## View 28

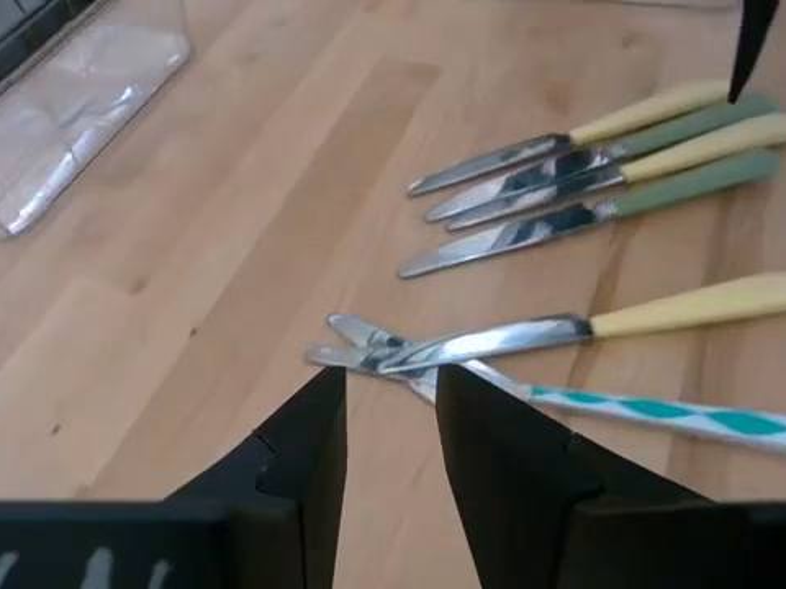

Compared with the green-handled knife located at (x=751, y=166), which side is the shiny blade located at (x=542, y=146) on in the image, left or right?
Left
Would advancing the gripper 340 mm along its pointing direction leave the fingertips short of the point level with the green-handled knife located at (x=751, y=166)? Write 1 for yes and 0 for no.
0
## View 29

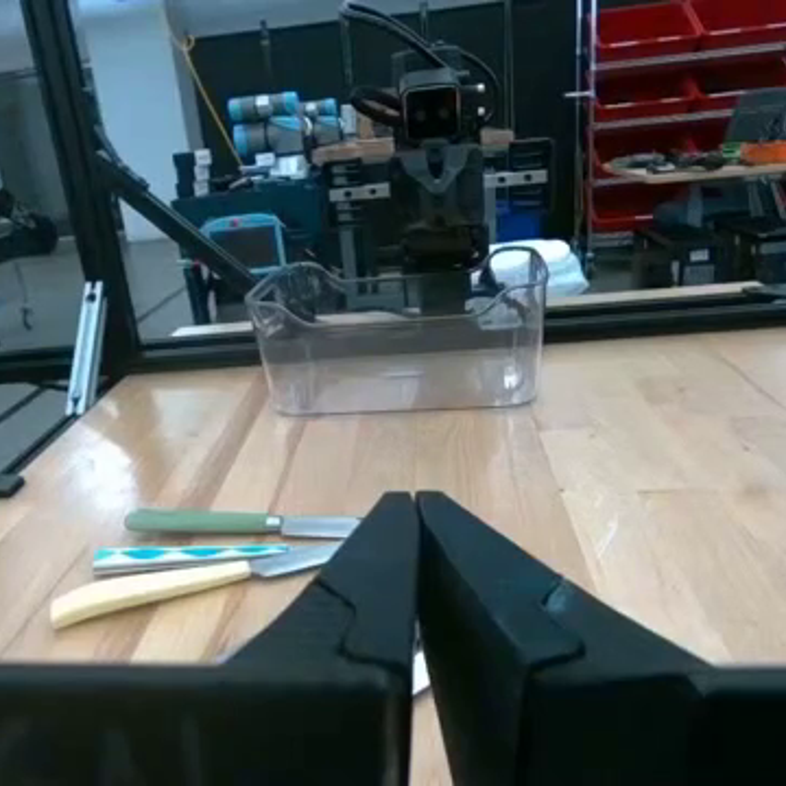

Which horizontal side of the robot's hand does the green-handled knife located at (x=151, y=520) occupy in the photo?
Left
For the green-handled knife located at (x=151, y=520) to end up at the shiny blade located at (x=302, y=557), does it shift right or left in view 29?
Right
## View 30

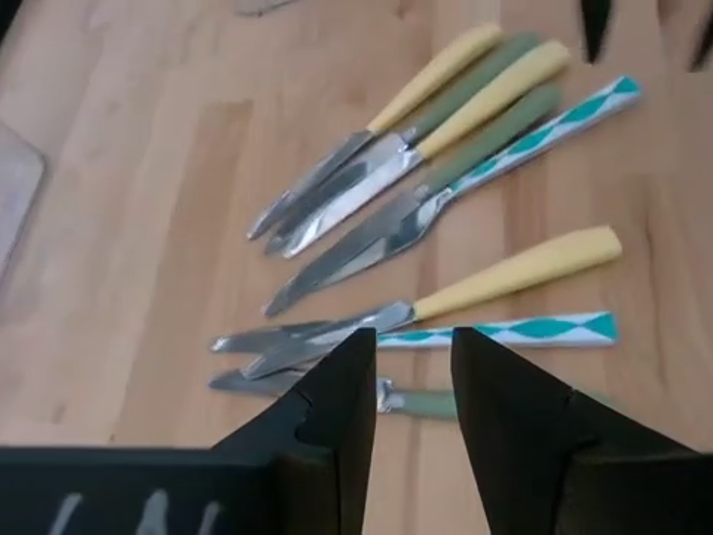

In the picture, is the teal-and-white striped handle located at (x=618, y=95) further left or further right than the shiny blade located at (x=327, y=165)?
Right
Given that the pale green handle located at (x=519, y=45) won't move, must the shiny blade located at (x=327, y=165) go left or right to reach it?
Right
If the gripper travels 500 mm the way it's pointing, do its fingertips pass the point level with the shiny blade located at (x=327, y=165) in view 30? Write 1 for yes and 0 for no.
1
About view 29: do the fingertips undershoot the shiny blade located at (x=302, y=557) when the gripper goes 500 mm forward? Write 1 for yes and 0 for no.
0
